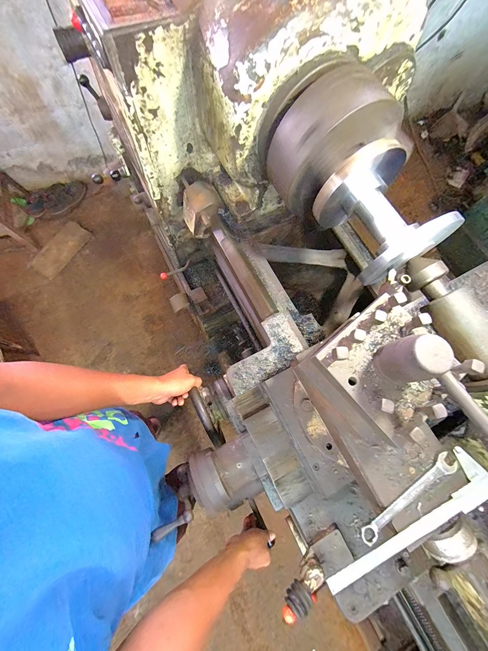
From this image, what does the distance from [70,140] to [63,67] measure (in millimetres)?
369

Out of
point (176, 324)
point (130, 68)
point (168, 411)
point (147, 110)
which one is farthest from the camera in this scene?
point (176, 324)

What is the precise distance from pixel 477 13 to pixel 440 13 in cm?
29.0

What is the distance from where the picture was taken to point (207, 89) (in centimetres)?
46.4

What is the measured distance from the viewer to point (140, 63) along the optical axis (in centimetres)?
44.6

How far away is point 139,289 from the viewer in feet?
5.180

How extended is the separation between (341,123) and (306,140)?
5.3cm

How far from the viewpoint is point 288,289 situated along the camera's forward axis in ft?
3.223

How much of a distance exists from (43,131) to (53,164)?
194mm

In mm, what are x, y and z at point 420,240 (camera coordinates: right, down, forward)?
(251, -121, 364)

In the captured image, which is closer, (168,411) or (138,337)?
(168,411)

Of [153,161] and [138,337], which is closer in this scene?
[153,161]

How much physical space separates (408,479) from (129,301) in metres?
1.561

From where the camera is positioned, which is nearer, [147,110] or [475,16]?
[147,110]

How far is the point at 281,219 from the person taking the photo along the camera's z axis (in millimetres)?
777

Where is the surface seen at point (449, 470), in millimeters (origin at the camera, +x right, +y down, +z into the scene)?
(315, 222, 392)

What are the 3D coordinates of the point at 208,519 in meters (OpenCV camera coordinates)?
(-0.173, 0.939, 1.237)

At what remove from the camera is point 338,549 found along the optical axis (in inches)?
17.50

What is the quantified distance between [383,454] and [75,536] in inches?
16.08

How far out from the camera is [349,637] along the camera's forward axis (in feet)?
3.673

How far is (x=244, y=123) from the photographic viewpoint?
1.482ft

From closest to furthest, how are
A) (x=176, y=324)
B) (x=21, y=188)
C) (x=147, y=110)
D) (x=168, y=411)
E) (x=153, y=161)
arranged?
(x=147, y=110)
(x=153, y=161)
(x=168, y=411)
(x=176, y=324)
(x=21, y=188)

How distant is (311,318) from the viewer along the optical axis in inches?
25.05
